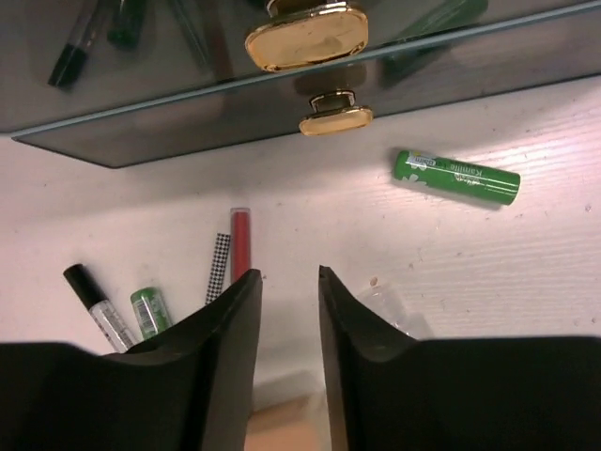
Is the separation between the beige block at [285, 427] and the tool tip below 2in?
no

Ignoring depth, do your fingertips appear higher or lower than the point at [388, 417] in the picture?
higher

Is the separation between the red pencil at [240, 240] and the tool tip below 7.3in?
yes

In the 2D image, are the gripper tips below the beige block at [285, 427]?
no

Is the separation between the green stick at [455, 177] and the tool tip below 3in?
no

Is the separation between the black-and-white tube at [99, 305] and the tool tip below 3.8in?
no

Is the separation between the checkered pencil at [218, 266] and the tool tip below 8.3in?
yes

